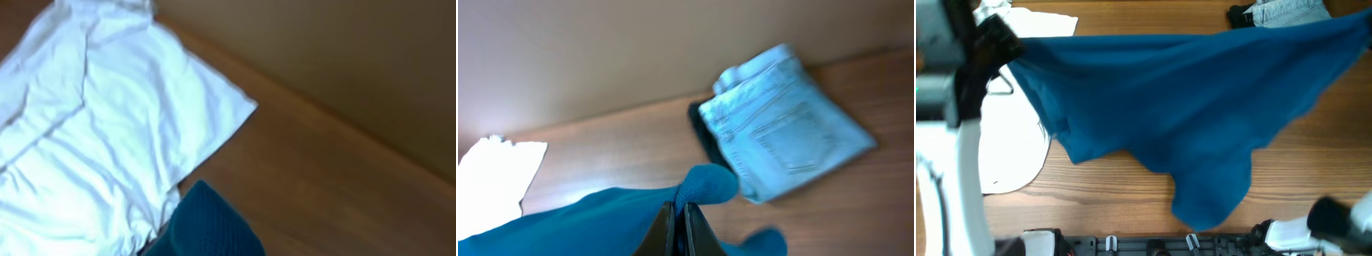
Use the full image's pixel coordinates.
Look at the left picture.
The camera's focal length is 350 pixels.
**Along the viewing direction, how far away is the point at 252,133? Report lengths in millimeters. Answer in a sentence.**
The distance between the lens and the point at 252,133 is 556 millimeters.

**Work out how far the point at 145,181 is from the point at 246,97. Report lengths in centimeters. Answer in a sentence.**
The real-world distance between the point at 145,181 and the point at 246,97 is approximately 21.9 centimeters.

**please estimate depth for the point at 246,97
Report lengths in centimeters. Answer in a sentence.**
The point at 246,97 lies at roughly 57.8 centimeters from the camera.

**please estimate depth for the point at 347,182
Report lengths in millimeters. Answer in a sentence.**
The z-distance from the camera to the point at 347,182 is 571 millimeters.

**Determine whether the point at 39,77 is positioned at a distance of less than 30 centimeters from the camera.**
No

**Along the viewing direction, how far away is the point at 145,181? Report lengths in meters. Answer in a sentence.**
The z-distance from the camera to the point at 145,181 is 0.465 meters.

